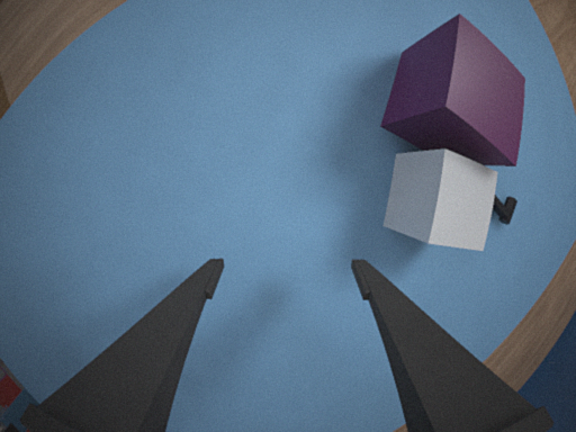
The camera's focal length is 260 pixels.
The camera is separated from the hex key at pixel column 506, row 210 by 14 centimeters.
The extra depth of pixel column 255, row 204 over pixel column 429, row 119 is 3 centimeters.
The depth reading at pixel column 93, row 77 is 10 centimeters.
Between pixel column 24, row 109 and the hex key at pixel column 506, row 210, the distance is 33 centimeters.
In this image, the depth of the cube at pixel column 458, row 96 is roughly 8 centimeters.
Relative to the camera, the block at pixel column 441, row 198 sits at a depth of 10 centimeters.
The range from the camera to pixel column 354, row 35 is 12 centimeters.
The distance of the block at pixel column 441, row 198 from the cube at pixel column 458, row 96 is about 4 centimeters.
